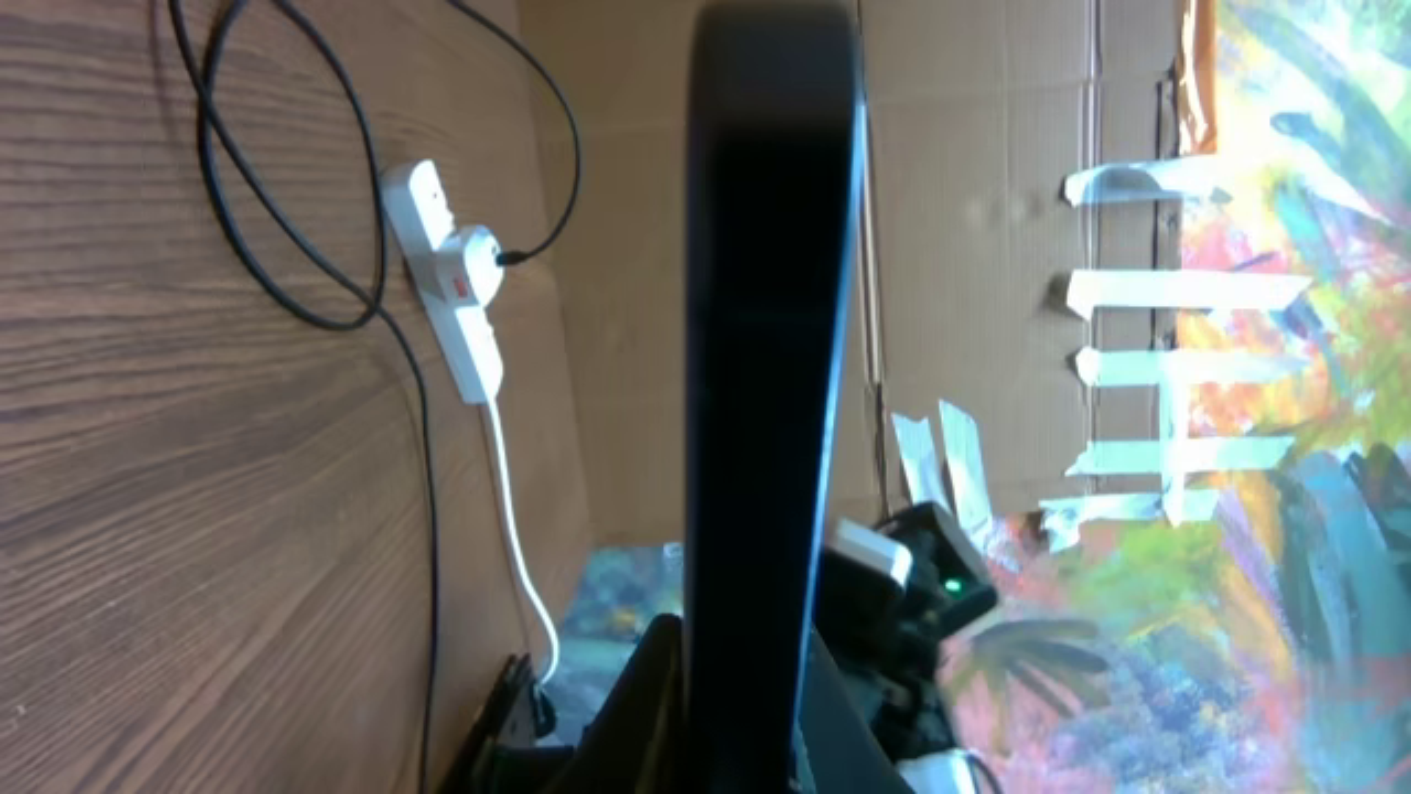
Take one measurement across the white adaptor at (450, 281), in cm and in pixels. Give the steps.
Physical span ≈ 6.4 cm
Edge pixels: (419, 294), (497, 262)
Span in the image = √((497 − 419)² + (294 − 262)²) = 84 px
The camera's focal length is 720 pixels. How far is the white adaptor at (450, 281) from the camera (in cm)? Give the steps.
Depth = focal length × physical span ÷ span in the image = 720 × 6.4 ÷ 84 = 54.9 cm
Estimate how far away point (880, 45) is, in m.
0.93
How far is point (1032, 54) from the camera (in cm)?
92.7
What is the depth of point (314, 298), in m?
0.41
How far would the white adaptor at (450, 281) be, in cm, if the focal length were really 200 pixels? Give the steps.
Depth = focal length × physical span ÷ span in the image = 200 × 6.4 ÷ 84 = 15.2 cm
